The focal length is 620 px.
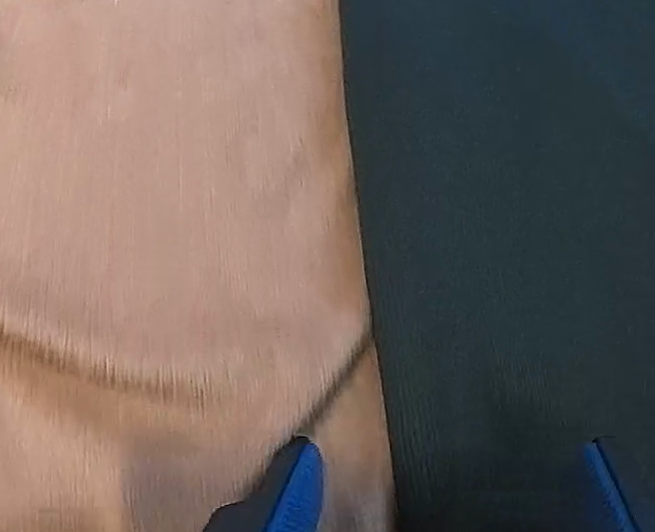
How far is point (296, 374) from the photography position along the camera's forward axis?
0.123m

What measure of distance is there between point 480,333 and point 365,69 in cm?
7.3

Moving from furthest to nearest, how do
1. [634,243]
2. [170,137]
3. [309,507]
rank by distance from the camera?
[634,243] → [170,137] → [309,507]

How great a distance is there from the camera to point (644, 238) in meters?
0.156

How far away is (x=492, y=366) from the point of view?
0.133 m

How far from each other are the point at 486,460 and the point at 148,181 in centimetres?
9.6

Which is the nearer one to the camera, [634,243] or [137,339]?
[137,339]

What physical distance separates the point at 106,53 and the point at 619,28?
6.53 inches

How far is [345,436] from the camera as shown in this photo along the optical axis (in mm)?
122

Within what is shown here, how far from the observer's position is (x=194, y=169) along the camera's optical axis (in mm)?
133

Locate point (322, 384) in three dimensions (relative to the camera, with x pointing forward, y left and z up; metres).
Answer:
(0.124, 0.001, -0.024)

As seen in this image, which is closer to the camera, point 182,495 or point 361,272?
point 182,495

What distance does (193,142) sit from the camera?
0.446 feet

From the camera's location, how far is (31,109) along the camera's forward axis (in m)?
0.127

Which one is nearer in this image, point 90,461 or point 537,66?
point 90,461

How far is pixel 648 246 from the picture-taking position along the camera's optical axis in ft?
0.512

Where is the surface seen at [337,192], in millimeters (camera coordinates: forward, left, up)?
(142, -2, 17)

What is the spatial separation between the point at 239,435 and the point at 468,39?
122 millimetres

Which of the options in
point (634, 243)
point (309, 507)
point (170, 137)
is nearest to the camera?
point (309, 507)

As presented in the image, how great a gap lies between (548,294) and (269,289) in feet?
0.223

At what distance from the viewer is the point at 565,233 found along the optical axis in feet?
0.494

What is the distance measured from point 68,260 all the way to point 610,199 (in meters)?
0.139

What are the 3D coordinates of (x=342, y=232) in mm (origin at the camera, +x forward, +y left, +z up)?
(138, -3, 8)
